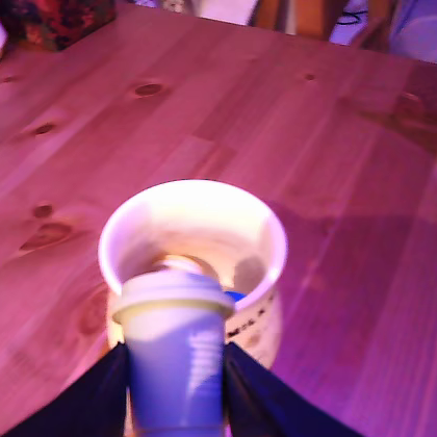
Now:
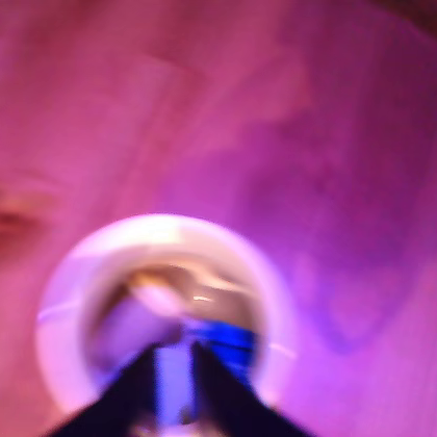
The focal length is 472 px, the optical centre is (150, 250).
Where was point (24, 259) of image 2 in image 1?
[72, 257]
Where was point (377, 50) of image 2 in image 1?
[372, 150]
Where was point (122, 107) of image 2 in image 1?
[169, 166]
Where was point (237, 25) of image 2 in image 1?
[264, 125]
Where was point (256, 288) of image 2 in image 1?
[269, 237]
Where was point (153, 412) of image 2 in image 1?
on the gripper
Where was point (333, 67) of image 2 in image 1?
[338, 157]
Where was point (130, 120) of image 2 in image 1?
[174, 174]
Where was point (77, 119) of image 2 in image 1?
[132, 169]
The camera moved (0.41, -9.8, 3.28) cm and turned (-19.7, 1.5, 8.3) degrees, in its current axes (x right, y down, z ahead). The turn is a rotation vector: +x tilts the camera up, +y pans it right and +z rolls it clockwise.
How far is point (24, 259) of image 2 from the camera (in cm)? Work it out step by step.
Same point in image 1: (72, 257)
Lens distortion: small
Corrected for the turn = (72, 257) rotated by (19.7, -1.5, -8.3) degrees = (44, 102)
Shift in y = 102 - 259 = -157 px
Pixels from centre = 102 - 250 = -148 px
Depth = (focal length * move down - pixels from centre * move ahead) / shift = (472 * (-9.8) - (-148) * 3.28) / (-157) = (-4625.6 - (-485.44)) / (-157) = -4140.16 / (-157) = 26.4 cm
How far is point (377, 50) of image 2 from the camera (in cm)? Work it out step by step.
Same point in image 1: (372, 150)
Lens distortion: small
Corrected for the turn = (372, 150) rotated by (19.7, -1.5, -8.3) degrees = (359, -75)
Shift in y = -75 - 50 = -125 px
Pixels from centre = -75 - 250 = -325 px
Depth = (focal length * move down - pixels from centre * move ahead) / shift = (472 * (-9.8) - (-325) * 3.28) / (-125) = (-4625.6 - (-1066)) / (-125) = -3559.6 / (-125) = 28.5 cm
